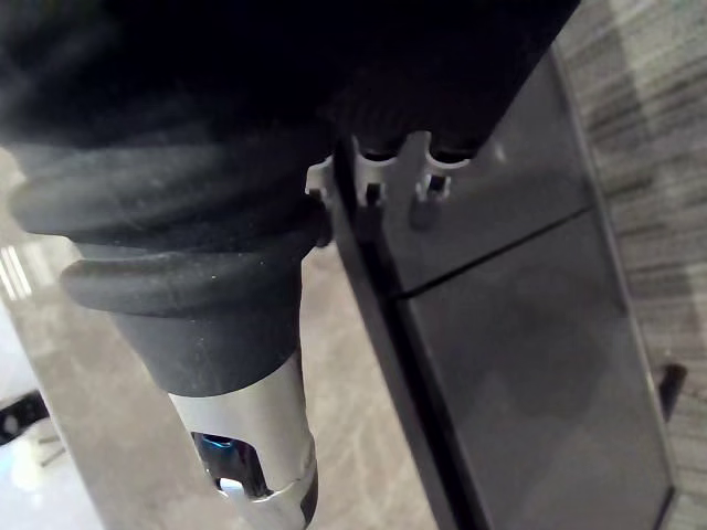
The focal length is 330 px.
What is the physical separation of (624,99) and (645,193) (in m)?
0.159

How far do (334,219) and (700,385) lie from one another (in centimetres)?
80.8

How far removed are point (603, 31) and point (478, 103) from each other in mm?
692

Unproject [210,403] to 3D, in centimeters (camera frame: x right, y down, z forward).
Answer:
(-2.7, 2.5, 6.6)

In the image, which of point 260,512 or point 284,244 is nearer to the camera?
point 284,244

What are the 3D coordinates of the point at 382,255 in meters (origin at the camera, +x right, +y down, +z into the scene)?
(0.022, -0.013, 0.186)

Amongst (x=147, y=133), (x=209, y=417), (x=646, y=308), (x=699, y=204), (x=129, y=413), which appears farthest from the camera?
(x=646, y=308)

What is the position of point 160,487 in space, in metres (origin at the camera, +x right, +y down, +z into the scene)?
(-0.091, 0.104, 0.165)

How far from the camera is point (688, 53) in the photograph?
1.500 ft

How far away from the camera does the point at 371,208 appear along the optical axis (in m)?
0.181

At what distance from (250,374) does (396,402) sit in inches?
5.13

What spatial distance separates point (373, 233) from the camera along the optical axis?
0.603ft

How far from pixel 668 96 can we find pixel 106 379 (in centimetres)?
76.5

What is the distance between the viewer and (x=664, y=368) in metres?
0.628

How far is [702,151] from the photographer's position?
487 millimetres

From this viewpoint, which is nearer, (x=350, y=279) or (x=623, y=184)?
(x=350, y=279)

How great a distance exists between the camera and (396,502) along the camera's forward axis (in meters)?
0.172

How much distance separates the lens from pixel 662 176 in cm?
53.5

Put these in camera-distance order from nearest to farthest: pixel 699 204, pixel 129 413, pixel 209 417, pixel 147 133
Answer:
pixel 147 133 < pixel 209 417 < pixel 129 413 < pixel 699 204

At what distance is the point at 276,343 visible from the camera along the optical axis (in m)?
0.067

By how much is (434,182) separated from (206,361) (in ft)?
0.422

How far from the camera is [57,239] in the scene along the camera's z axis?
154 millimetres

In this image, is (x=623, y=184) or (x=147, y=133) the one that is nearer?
(x=147, y=133)
